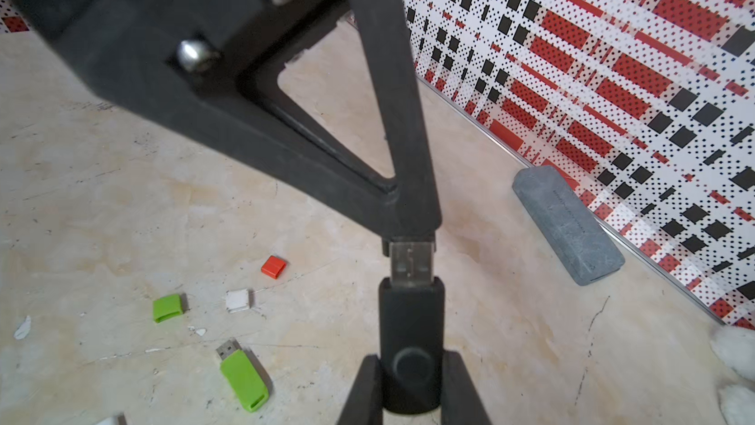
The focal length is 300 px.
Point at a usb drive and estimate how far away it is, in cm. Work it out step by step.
Position in the image: (241, 375)
Endpoints: (222, 344), (260, 406)
Size in the image = √((260 − 222)² + (406 − 344)²) = 73 px
Actual size ≈ 5.7 cm
Distance from the camera = focal length × actual size ÷ size in the image = 300 × 5.7 ÷ 73 = 23.4 cm
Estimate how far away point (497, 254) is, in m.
0.38
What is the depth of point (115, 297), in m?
0.25
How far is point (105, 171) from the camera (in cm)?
31.9
